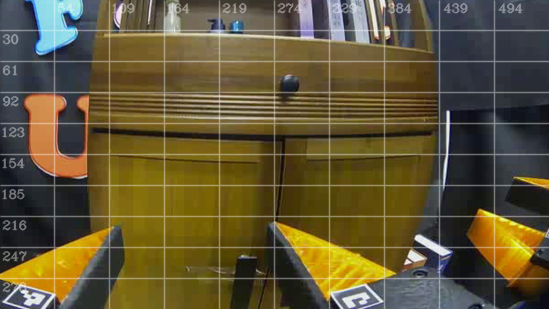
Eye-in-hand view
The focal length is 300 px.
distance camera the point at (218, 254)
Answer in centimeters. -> Roughly 40.8 centimetres.
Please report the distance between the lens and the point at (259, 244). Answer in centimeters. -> Roughly 41.9 centimetres.
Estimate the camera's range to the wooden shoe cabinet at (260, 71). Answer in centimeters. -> Roughly 36.5 centimetres.
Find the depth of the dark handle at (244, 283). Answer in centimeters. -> Roughly 41.9 centimetres.
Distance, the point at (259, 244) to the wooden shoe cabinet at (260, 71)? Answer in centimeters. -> Roughly 28.0 centimetres.
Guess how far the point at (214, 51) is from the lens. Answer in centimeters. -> Roughly 34.7 centimetres.
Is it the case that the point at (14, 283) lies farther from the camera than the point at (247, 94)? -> No.
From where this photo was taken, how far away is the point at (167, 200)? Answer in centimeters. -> Roughly 36.9 centimetres.
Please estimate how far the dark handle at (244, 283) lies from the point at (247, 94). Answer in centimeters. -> Roughly 32.3 centimetres.
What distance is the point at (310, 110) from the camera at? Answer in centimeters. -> Roughly 38.8 centimetres.
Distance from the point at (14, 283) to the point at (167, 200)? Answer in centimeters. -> Roughly 31.1 centimetres.
